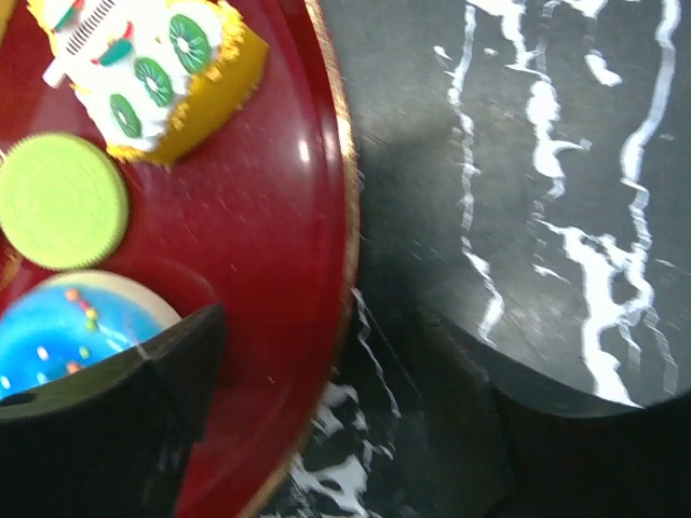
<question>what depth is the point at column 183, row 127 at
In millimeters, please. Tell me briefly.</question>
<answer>Roughly 127 millimeters from the viewpoint.</answer>
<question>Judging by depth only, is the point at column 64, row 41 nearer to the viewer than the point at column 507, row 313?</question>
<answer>Yep</answer>
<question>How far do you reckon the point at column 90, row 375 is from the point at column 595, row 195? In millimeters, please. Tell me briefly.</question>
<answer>145 millimeters or so.</answer>
